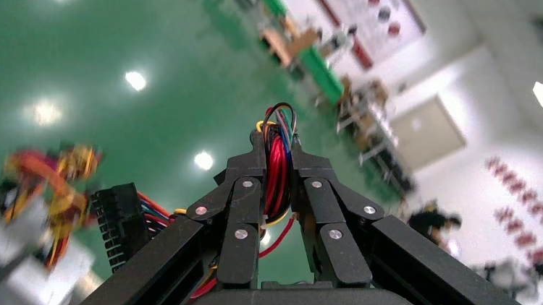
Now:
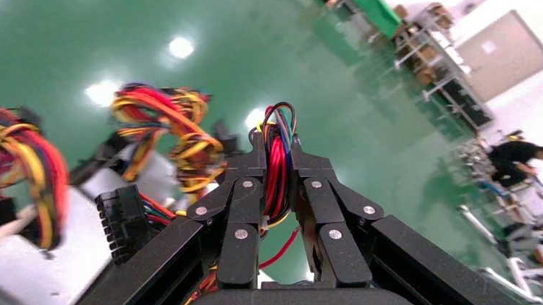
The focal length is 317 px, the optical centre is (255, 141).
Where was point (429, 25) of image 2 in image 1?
[369, 98]
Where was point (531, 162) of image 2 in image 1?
[442, 229]
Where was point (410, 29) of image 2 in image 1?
[353, 98]
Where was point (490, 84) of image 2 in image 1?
[415, 157]
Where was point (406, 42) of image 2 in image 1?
[349, 109]
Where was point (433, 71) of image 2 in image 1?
[369, 139]
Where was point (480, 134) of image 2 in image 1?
[404, 199]
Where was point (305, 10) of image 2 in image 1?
[261, 67]
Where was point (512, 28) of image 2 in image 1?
[434, 112]
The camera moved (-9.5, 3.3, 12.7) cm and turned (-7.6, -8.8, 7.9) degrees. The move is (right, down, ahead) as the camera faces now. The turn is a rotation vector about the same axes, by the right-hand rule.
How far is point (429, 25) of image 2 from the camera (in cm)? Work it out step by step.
Match in image 1: (369, 98)
Lens distortion: small
Without the rotation = (369, 98) rotated by (7.6, 8.8, -7.9) degrees = (421, 29)
Disparity in x = 421 − 429 = -8 px, too small to triangulate
Estimated depth ≈ 558.9 cm
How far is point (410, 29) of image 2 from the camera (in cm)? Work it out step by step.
Match in image 1: (353, 98)
Lens distortion: small
Without the rotation = (353, 98) rotated by (7.6, 8.8, -7.9) degrees = (403, 32)
Disparity in x = 403 − 410 = -7 px, too small to triangulate
Estimated depth ≈ 583.4 cm
